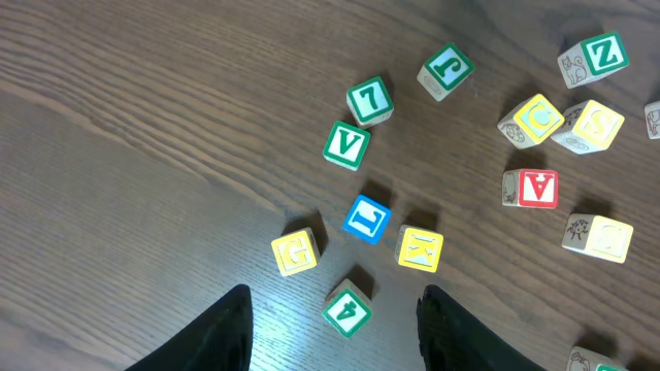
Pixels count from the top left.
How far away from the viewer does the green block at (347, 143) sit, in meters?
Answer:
Approximately 0.266 m
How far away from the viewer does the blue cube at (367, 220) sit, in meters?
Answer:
Approximately 0.262 m
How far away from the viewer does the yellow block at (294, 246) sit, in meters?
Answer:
Approximately 0.265 m
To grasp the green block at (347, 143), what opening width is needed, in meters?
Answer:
Approximately 0.029 m
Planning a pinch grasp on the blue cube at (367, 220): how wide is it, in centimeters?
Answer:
Approximately 3.0 cm
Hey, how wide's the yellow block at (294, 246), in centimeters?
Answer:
Approximately 3.3 cm
